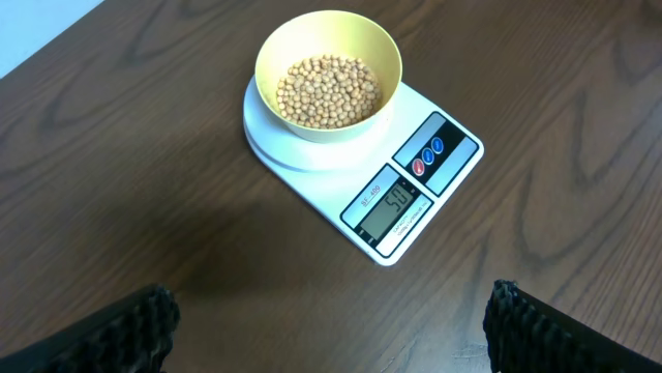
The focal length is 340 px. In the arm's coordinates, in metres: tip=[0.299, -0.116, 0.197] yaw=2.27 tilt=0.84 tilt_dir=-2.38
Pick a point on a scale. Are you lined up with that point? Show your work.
Scale: at (378, 180)
Spot straight below the gripper: (347, 317)
Offset right in the image: about 0.028 m
Offset up in the image: about 0.115 m
Image right, in the arm's axes = (cos(yaw), sin(yaw)) = (cos(2.27), sin(2.27)) = (-0.644, 0.765)
Image up, in the arm's axes = (-sin(yaw), cos(yaw)) = (-0.765, -0.644)
Move = offset right * image right + offset up * image up = 0.028 * (-0.644, 0.765) + 0.115 * (-0.765, -0.644) = (-0.106, -0.053) m
Target = tip + move = (0.299, -0.116) + (-0.106, -0.053) = (0.193, -0.169) m
Length of the move = sqrt((-0.106)^2 + (-0.053)^2) = 0.119 m
Lined up (within 0.02 m)? 0.119 >= 0.02, so no
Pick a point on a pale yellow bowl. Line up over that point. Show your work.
Pale yellow bowl: at (327, 31)
Spot straight below the gripper: (347, 317)
Offset right in the image: about -0.016 m
Offset up in the image: about 0.239 m
Image right, in the arm's axes = (cos(yaw), sin(yaw)) = (cos(2.27), sin(2.27)) = (-0.644, 0.765)
Image up, in the arm's axes = (-sin(yaw), cos(yaw)) = (-0.765, -0.644)
Move = offset right * image right + offset up * image up = -0.016 * (-0.644, 0.765) + 0.239 * (-0.765, -0.644) = (-0.173, -0.166) m
Target = tip + move = (0.299, -0.116) + (-0.173, -0.166) = (0.126, -0.282) m
Length of the move = sqrt((-0.173)^2 + (-0.166)^2) = 0.240 m
Lined up before the move (within 0.02 m)? 0.240 >= 0.02, so no
